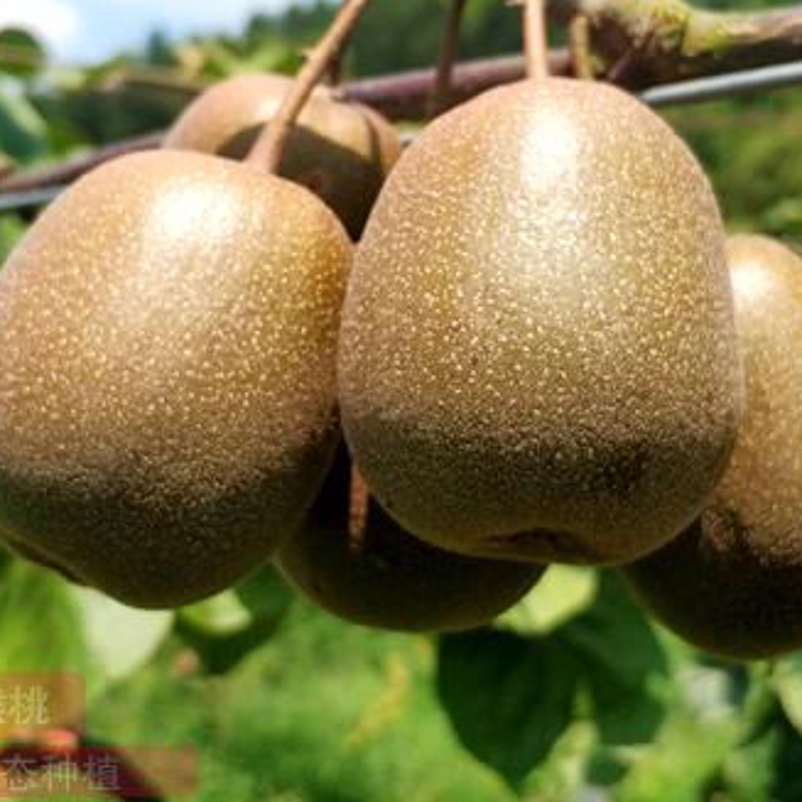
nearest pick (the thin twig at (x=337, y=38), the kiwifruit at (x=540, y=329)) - the kiwifruit
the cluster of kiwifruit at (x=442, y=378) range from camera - 296 millimeters
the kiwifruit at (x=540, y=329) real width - 48 millimeters
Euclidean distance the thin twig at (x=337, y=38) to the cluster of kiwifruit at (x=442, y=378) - 75 millimeters
